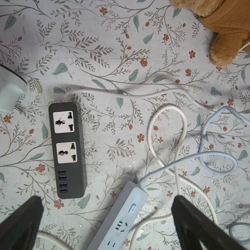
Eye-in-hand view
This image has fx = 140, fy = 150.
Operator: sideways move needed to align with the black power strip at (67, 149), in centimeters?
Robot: Left: 7.3 centimeters.
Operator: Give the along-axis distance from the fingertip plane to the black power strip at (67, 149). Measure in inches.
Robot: 5.2 inches.
